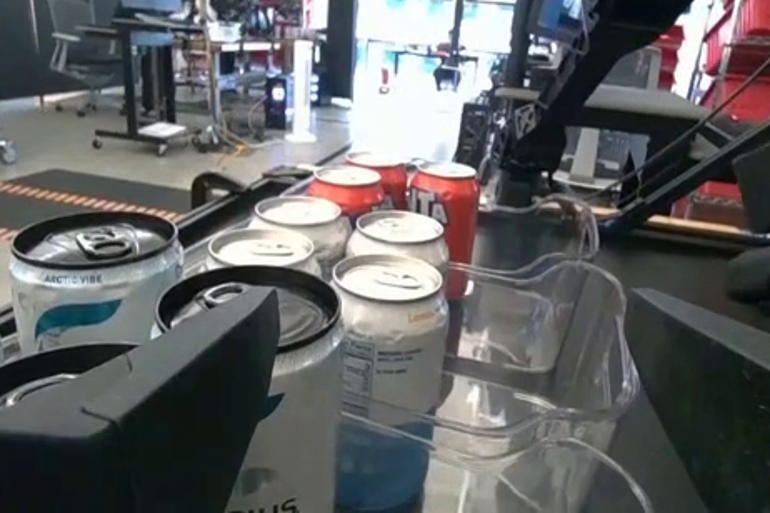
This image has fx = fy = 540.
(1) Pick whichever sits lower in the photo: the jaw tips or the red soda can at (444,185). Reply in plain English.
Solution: In the photo, the jaw tips appear lower than the red soda can at (444,185).
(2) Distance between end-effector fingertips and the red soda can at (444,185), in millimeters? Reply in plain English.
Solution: 374 millimeters away.
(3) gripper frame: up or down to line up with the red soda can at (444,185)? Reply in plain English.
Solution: You'd move down.
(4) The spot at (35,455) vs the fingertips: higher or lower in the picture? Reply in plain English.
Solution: The spot at (35,455) is lower in the picture.
